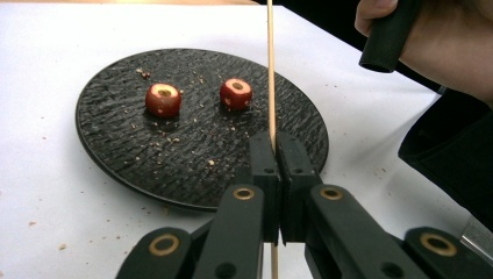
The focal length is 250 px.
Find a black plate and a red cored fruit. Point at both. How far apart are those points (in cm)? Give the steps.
Black plate: at (156, 154), depth ≈ 18.0 cm
Red cored fruit: at (163, 95), depth ≈ 20.7 cm
Gap in the image plane ≈ 4.6 cm
Depth gap = 20.7 - 18.0 = 2.7 cm
Total distance = √(gap in the image plane² + depth gap²) = √(4.6² + 2.7²) = 5.3 cm
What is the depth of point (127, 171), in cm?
15.5
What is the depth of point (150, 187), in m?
0.150
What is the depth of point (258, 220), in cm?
6.1
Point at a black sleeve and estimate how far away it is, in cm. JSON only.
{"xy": [445, 149], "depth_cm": 17.1}
